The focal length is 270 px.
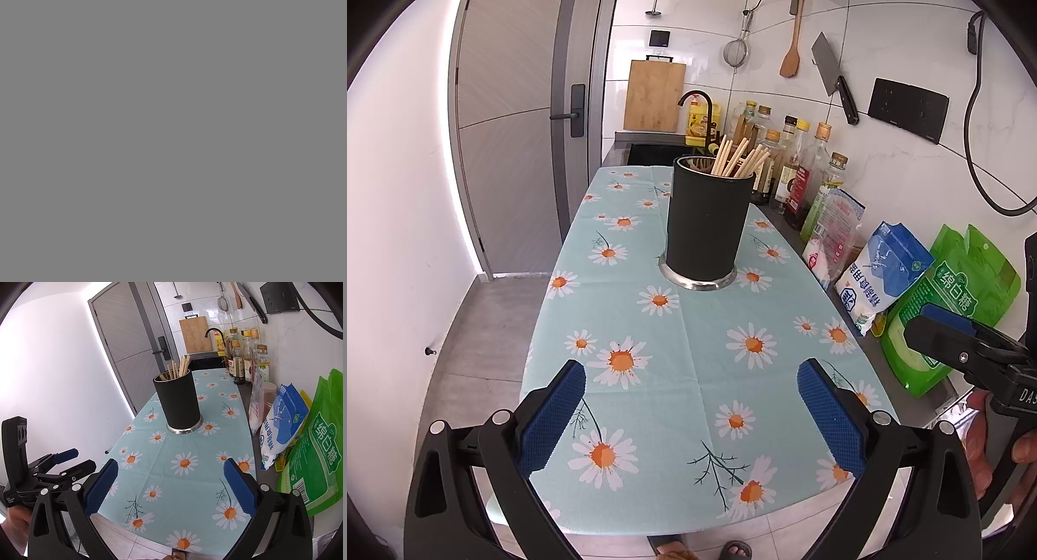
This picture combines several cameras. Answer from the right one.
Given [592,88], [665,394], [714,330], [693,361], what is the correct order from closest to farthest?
1. [665,394]
2. [693,361]
3. [714,330]
4. [592,88]

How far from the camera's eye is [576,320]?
0.996 ft

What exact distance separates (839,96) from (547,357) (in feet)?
2.265

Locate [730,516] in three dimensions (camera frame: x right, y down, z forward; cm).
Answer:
(3.1, 19.3, 16.3)

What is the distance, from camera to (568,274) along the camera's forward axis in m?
0.364

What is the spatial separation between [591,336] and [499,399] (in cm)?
113.6

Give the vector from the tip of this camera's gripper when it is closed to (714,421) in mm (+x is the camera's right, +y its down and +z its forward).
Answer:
(20, 94, 104)

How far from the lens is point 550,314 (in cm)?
30.2

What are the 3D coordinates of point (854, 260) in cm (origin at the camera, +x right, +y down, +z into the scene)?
(28.0, -4.8, 40.3)

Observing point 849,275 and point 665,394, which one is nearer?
point 665,394

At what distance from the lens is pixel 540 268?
5.074 ft

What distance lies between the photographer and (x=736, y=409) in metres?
0.247

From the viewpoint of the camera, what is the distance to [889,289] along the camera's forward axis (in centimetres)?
30.6

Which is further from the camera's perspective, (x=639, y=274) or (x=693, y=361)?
(x=639, y=274)

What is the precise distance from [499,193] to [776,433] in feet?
5.399

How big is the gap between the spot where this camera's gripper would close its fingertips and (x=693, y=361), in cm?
16.1

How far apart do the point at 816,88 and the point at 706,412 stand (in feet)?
2.406

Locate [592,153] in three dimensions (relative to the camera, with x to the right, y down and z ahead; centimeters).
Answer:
(-51.0, -67.9, 115.8)

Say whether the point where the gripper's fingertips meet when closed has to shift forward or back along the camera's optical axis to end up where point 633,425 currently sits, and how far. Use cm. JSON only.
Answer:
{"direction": "forward", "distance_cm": 9.0}

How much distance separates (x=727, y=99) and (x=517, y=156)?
1124 millimetres

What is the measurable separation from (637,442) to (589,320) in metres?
0.160

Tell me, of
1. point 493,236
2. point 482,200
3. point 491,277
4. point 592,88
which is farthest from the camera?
point 491,277

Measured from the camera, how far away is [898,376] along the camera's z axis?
0.286 metres

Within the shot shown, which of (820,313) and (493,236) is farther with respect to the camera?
(493,236)

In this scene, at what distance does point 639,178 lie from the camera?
2.284ft

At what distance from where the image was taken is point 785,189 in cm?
58.8

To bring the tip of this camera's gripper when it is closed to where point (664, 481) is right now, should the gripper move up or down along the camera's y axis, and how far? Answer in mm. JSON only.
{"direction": "down", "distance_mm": 130}
